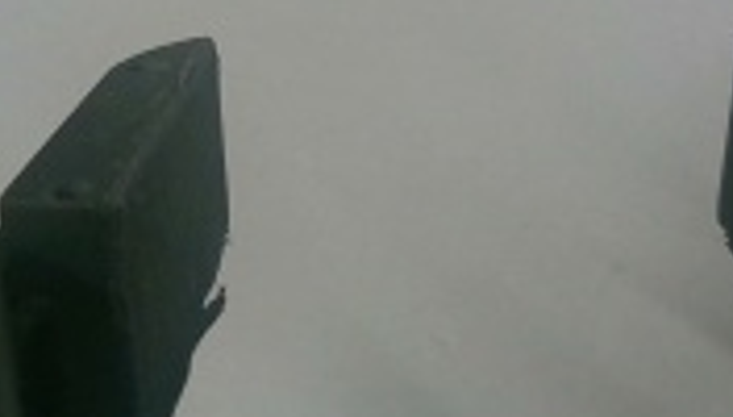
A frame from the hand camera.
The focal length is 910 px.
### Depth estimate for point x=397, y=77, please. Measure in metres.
about 0.216 m

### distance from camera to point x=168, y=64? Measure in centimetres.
about 9.5 cm

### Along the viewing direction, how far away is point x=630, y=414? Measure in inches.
about 6.6 in

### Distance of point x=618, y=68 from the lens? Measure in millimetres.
about 211 mm

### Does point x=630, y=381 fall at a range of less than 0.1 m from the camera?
no

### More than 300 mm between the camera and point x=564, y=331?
no

